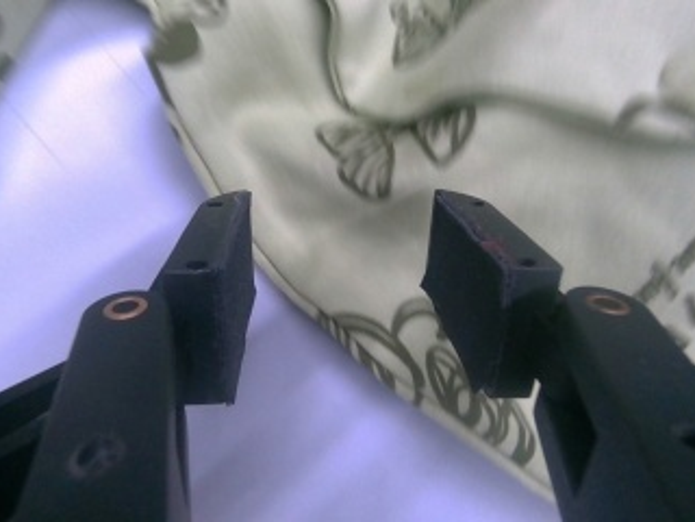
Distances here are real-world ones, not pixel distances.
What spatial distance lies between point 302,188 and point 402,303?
0.134 ft

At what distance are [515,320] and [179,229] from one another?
8.3cm

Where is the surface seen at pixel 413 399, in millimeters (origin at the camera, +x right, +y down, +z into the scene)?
(17, 36, 123)

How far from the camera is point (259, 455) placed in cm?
11.1

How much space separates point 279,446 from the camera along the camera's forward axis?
113 millimetres

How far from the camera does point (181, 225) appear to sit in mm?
120

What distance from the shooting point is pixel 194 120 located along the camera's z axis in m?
0.126

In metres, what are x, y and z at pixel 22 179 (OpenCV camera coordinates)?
(-0.082, -0.021, 0.113)

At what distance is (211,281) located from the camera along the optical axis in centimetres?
7.4

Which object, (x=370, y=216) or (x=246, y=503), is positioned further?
(x=370, y=216)

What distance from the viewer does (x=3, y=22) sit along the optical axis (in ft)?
0.379

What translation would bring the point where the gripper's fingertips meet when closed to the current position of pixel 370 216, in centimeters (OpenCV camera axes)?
(0.8, -0.8, 2.2)

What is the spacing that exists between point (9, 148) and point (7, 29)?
0.104 feet

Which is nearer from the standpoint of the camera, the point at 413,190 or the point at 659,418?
the point at 659,418

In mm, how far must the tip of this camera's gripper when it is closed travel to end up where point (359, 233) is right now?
23

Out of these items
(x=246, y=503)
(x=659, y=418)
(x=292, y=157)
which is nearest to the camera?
(x=659, y=418)

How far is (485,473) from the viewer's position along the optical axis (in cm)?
12.3

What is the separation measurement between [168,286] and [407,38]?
99 mm

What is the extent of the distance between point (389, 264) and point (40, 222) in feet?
0.294

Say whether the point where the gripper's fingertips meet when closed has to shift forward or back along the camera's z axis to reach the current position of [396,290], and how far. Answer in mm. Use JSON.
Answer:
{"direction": "forward", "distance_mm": 19}

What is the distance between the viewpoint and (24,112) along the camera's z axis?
11.7 centimetres

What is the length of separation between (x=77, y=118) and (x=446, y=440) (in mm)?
128

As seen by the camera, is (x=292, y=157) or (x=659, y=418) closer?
(x=659, y=418)

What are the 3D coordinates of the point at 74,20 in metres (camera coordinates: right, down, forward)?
(-0.076, -0.067, 0.126)

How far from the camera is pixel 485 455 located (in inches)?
4.87

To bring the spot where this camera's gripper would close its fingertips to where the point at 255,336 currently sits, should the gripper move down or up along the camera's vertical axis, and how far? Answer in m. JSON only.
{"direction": "down", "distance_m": 0.023}

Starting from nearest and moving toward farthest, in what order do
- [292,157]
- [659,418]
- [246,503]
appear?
1. [659,418]
2. [246,503]
3. [292,157]
